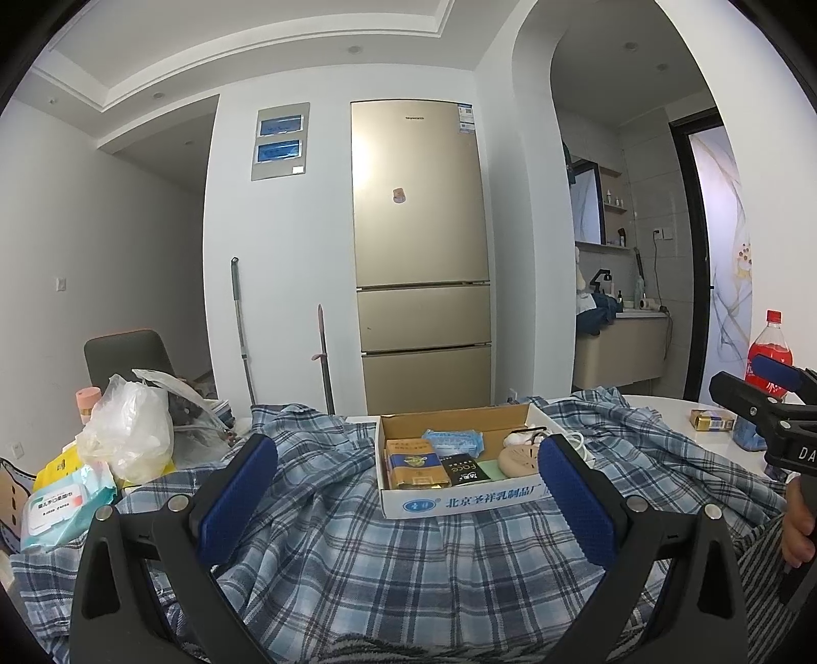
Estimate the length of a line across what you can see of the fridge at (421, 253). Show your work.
Physical size: about 51.2 cm
Endpoints: (355, 258), (487, 250)
Apparent size = sqrt((487 - 355)^2 + (258 - 250)^2) = 132 px
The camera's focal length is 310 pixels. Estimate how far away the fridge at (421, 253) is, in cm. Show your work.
Depth = focal length * physical size / apparent size = 310 * 51.2 / 132 = 120.2 cm
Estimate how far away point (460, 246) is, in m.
1.16
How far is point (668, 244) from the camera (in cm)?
148.8
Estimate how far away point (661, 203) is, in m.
1.47
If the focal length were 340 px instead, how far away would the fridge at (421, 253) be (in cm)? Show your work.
Depth = focal length * physical size / apparent size = 340 * 51.2 / 132 = 131.9 cm
